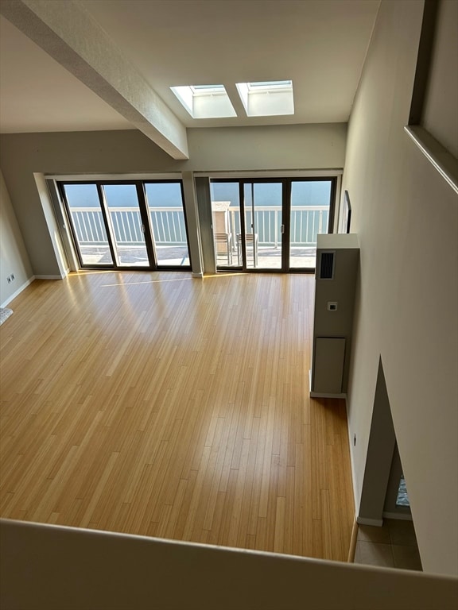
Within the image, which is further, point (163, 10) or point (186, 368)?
point (186, 368)

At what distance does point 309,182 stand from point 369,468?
17.5 ft

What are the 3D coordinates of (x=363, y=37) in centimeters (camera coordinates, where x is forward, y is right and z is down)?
(359, 121, -240)

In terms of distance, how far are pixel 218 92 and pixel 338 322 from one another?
3759 mm

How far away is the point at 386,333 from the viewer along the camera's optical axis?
96.7 inches

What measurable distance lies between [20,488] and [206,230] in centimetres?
533

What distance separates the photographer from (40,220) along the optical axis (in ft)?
25.6

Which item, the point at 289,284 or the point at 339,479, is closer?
the point at 339,479

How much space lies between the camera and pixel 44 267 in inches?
325

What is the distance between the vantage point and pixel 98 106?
5.50 m

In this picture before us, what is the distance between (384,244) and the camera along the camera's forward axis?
2648 mm

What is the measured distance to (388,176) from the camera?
261 cm

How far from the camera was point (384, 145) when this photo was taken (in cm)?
282

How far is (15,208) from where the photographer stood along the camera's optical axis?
7742 mm

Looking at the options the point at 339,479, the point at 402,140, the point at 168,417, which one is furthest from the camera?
the point at 168,417

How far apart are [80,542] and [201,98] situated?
6.38 m

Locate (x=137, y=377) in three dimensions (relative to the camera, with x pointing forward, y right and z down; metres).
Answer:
(5.36, -1.23, 0.98)

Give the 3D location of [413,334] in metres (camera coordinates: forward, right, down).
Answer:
(1.83, 0.85, 0.14)

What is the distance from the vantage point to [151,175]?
7473 millimetres

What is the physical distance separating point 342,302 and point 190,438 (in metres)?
2.23

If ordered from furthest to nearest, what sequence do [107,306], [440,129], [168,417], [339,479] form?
[107,306] → [168,417] → [339,479] → [440,129]

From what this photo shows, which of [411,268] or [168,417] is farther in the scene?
[168,417]

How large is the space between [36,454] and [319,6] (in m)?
4.97
